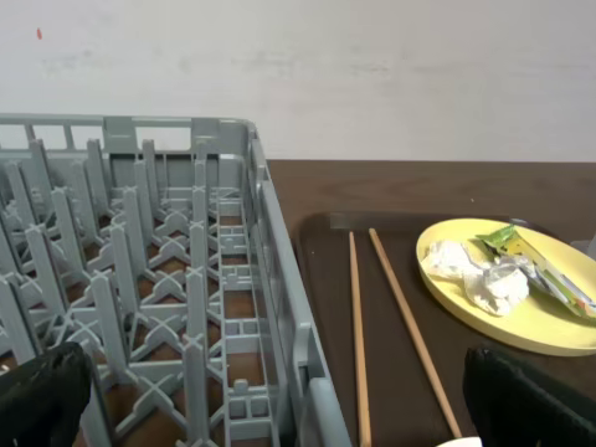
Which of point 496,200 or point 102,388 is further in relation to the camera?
point 496,200

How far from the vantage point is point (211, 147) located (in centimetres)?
46.9

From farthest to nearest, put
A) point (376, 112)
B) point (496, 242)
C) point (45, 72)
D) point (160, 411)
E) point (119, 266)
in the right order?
point (376, 112)
point (45, 72)
point (496, 242)
point (119, 266)
point (160, 411)

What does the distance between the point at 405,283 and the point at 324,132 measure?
311 millimetres

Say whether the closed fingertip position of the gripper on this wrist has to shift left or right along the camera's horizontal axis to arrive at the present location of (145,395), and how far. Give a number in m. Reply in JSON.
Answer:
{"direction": "left", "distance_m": 0.088}

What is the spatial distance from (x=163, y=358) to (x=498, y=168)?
1.985 feet

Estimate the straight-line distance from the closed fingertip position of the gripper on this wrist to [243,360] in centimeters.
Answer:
21.0

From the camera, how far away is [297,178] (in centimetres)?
57.6

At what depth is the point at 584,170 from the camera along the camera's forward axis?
2.284 ft

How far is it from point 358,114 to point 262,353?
1.412 feet

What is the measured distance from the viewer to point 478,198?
570mm

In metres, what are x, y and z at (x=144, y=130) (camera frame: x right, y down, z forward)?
(-0.179, -0.108, 0.460)

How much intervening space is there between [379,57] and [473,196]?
0.773 ft

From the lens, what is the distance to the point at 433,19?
1.855ft

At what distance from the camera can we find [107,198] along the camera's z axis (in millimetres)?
436

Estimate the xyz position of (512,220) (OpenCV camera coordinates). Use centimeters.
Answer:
(26.2, -0.4, 51.0)

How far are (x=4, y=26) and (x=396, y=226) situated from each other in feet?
1.757

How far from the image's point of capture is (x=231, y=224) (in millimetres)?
450

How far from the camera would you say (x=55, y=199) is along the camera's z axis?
11.85 inches

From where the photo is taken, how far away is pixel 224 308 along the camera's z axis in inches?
12.73

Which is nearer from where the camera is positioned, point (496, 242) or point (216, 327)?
point (216, 327)

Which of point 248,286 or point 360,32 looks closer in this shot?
point 248,286

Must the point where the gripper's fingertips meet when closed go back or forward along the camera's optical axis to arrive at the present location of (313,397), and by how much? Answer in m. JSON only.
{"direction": "forward", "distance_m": 0.072}

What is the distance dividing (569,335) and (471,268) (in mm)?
91

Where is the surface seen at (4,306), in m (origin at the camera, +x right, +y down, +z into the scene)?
(-0.170, 0.048, 0.221)

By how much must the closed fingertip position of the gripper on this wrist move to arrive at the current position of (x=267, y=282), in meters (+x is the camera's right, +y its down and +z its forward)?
(-0.015, 0.007, 0.186)

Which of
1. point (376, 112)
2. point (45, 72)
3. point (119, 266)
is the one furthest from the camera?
point (376, 112)
